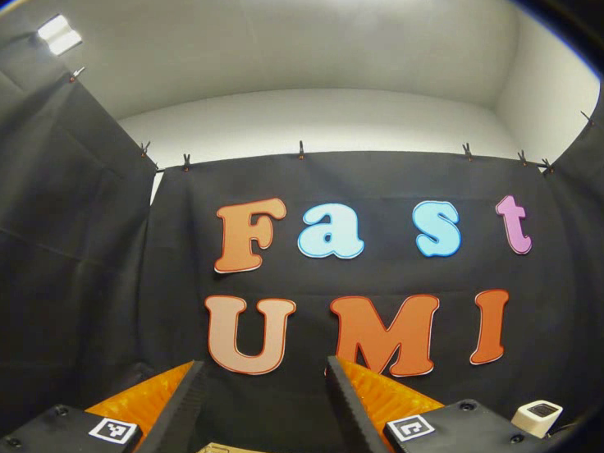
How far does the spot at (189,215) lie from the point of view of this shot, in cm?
The depth is 85.5 cm.
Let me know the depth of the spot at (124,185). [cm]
Roughly 73.4 cm.
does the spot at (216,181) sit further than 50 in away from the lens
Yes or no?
no
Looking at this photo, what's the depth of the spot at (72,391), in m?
The depth is 0.333 m.
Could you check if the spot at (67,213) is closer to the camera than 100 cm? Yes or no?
yes
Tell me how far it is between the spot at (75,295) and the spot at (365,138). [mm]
Estimated: 1643 mm.
